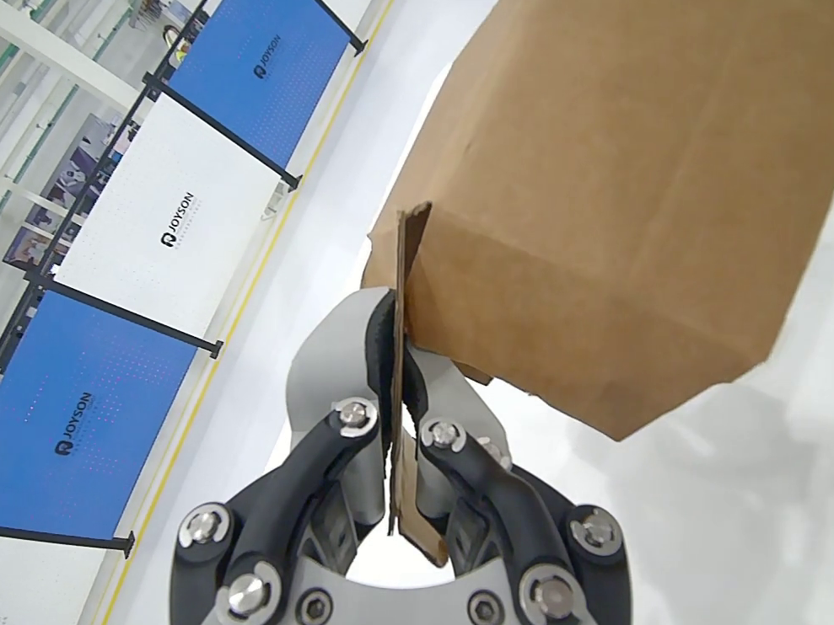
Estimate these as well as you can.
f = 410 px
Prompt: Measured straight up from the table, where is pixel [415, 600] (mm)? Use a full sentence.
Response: Relative to the table, the height of pixel [415, 600] is 254 mm.

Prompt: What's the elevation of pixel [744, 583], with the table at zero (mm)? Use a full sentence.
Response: Pixel [744, 583] is 0 mm above the table.

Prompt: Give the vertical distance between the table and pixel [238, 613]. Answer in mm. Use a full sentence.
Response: Pixel [238, 613] is 274 mm above the table.

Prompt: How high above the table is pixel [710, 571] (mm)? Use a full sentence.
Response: Relative to the table, the height of pixel [710, 571] is 0 mm.

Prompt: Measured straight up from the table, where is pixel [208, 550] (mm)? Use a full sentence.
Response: Measured up from the table, pixel [208, 550] is at 274 mm.

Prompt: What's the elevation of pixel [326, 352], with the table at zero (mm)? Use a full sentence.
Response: Relative to the table, the height of pixel [326, 352] is 255 mm.

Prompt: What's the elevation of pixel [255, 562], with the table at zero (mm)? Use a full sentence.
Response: Pixel [255, 562] is 271 mm above the table.

